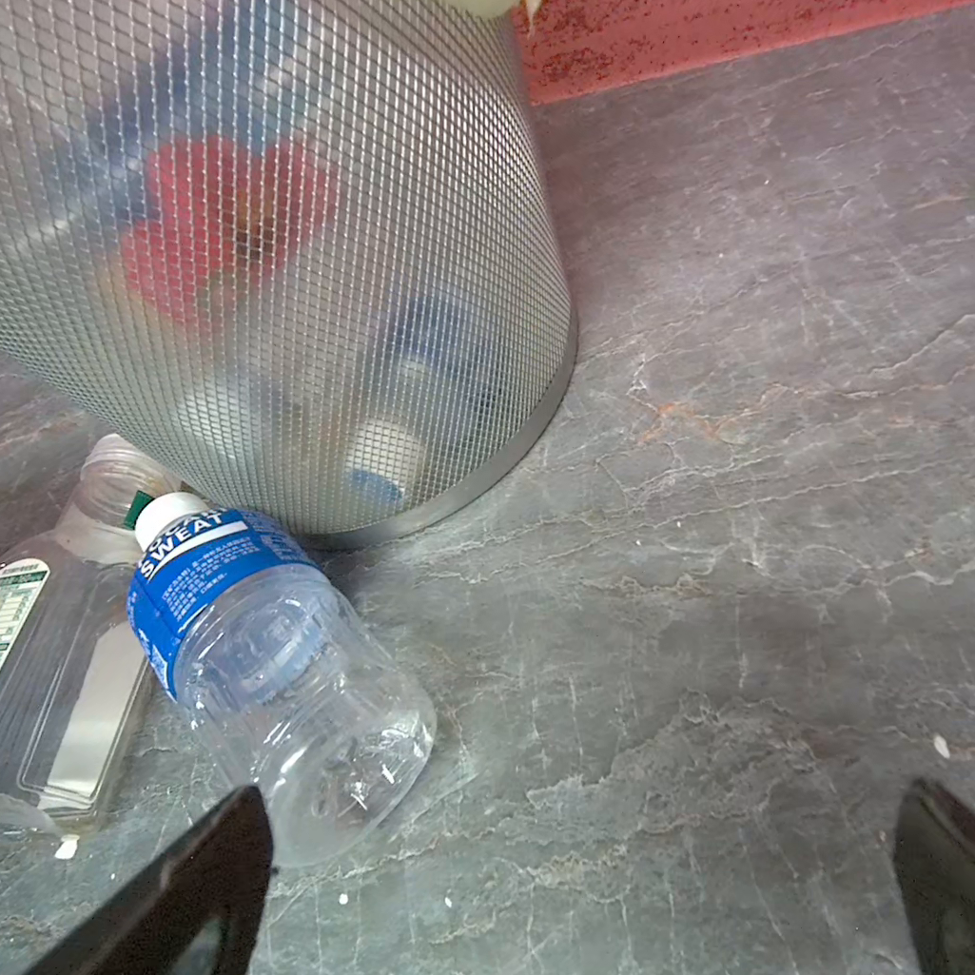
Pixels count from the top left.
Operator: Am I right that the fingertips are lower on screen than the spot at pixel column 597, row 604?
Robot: Yes.
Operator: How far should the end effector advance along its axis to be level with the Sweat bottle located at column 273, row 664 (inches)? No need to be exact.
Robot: Roughly 4in.
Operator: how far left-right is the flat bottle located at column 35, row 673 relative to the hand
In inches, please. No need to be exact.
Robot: Left: 8in.
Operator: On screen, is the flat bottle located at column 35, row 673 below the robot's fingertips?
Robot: No.
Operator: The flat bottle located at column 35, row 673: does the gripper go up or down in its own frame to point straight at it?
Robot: Down.
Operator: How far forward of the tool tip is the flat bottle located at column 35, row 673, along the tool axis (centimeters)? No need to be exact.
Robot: Roughly 12cm.
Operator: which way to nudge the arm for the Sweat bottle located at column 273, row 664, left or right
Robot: Left.
